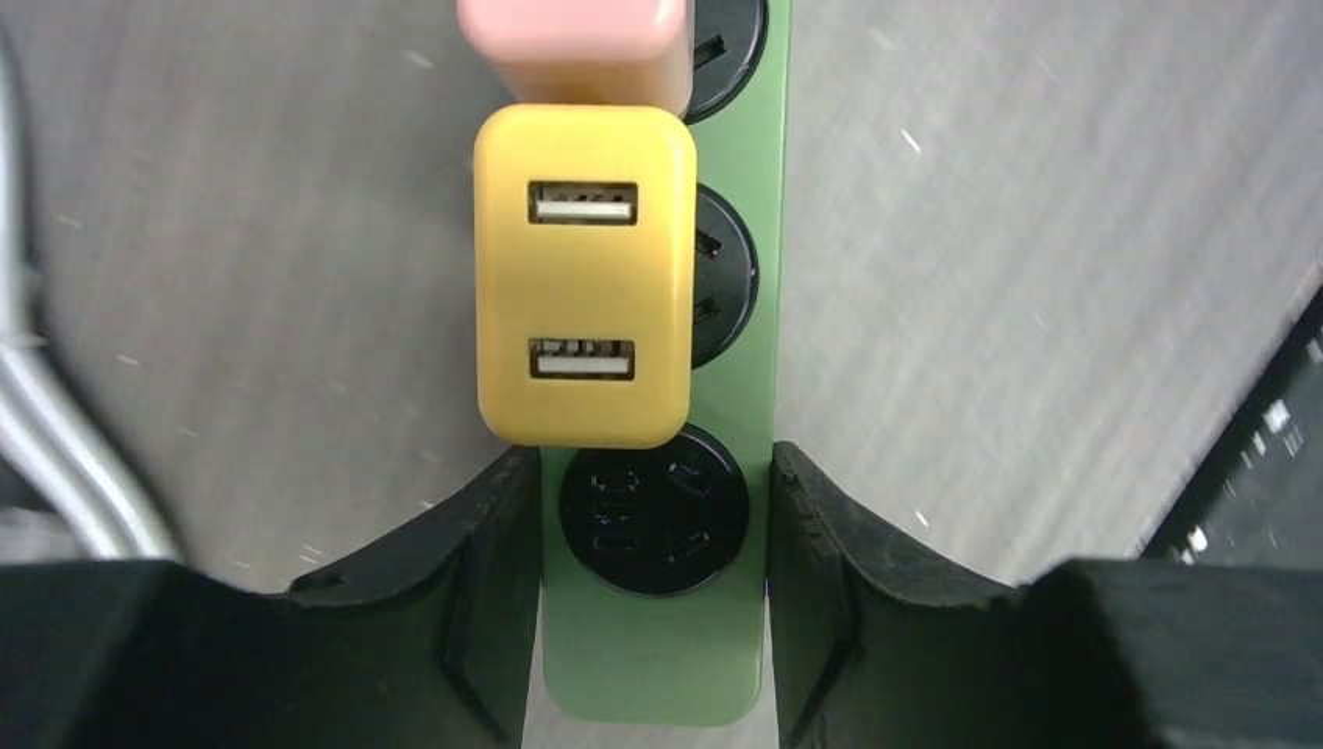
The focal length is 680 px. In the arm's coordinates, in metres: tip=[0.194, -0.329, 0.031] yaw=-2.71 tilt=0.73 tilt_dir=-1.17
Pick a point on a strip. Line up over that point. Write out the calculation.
Strip: pixel (656, 654)
Going straight down, the gripper lands at: (649, 459)
Offset right in the picture ≈ 0.001 m
Offset up in the picture ≈ -0.039 m
Picture right, in the arm's axes = (cos(yaw), sin(yaw)) = (cos(-2.71), sin(-2.71)) = (-0.908, -0.418)
Picture up, in the arm's axes = (-sin(yaw), cos(yaw)) = (0.418, -0.908)
Move = offset right × picture right + offset up × picture up = 0.001 × (-0.908, -0.418) + (-0.039) × (0.418, -0.908) = (-0.017, 0.035) m
New position = tip + move = (0.194, -0.329) + (-0.017, 0.035) = (0.177, -0.294) m
Distance to move = √((-0.017)² + 0.035²) = 0.039 m
Lined up already (within 0.02 m)? 0.039 ≥ 0.02, so no
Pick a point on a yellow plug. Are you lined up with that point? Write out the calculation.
Yellow plug: pixel (587, 273)
Going straight down, the gripper lands at: (649, 459)
Offset right in the picture ≈ -0.008 m
Offset up in the picture ≈ 0.040 m
Picture right, in the arm's axes = (cos(yaw), sin(yaw)) = (cos(-2.71), sin(-2.71)) = (-0.908, -0.418)
Picture up, in the arm's axes = (-sin(yaw), cos(yaw)) = (0.418, -0.908)
Move = offset right × picture right + offset up × picture up = -0.008 × (-0.908, -0.418) + 0.040 × (0.418, -0.908) = (0.024, -0.033) m
New position = tip + move = (0.194, -0.329) + (0.024, -0.033) = (0.218, -0.362) m
Distance to move = √(0.024² + (-0.033)²) = 0.041 m
Lined up (within 0.02 m)? 0.041 ≥ 0.02, so no
